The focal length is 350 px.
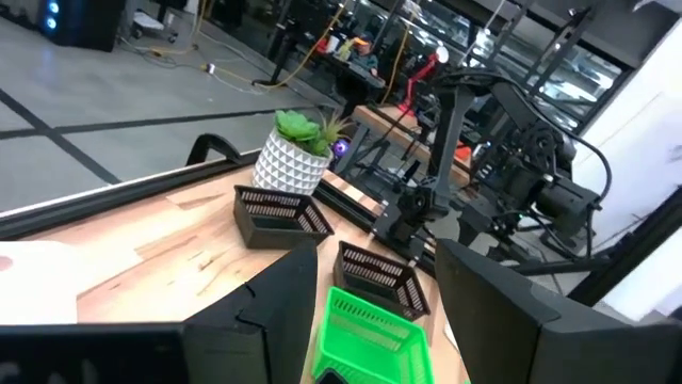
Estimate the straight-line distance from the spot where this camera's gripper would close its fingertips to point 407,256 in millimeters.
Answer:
665

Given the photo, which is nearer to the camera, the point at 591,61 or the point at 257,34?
the point at 591,61

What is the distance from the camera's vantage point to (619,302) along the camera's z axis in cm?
396.8

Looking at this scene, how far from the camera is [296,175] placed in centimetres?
66.2

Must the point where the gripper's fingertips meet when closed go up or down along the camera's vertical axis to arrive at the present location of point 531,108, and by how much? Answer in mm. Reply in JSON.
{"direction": "up", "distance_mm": 167}

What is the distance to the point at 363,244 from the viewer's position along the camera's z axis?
0.73 metres

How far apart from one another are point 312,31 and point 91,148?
289.6 cm

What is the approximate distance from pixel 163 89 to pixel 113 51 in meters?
0.69

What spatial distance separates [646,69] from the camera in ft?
11.78

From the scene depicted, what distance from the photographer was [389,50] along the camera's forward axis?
13.320ft

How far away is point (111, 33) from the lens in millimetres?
3015

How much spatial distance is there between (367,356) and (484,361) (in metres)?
0.44

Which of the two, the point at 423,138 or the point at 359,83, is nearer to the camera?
the point at 423,138

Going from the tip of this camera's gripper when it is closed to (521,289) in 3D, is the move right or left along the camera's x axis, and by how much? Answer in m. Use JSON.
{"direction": "right", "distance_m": 0.026}

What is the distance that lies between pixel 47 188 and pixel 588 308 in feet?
6.69

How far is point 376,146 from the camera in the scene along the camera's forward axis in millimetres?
3095

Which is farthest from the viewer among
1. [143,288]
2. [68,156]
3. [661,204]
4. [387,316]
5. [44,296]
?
[68,156]

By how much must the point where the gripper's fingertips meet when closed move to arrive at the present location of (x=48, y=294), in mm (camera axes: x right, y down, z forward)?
(-296, 77, 220)

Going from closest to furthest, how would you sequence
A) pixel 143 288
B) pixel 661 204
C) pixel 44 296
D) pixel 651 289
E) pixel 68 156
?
pixel 44 296 < pixel 143 288 < pixel 661 204 < pixel 68 156 < pixel 651 289

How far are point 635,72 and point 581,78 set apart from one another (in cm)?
49.7

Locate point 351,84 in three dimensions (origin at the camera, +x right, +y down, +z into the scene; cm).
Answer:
(7.7, -127.4, 396.4)

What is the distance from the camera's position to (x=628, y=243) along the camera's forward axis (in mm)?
635

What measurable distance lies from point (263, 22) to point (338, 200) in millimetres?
4712

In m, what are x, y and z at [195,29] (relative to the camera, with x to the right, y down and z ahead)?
(-2.004, -2.240, 4.610)

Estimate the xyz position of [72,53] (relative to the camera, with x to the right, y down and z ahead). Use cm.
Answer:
(-219.4, -114.7, 275.9)

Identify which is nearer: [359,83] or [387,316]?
[387,316]

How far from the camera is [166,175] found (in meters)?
0.57
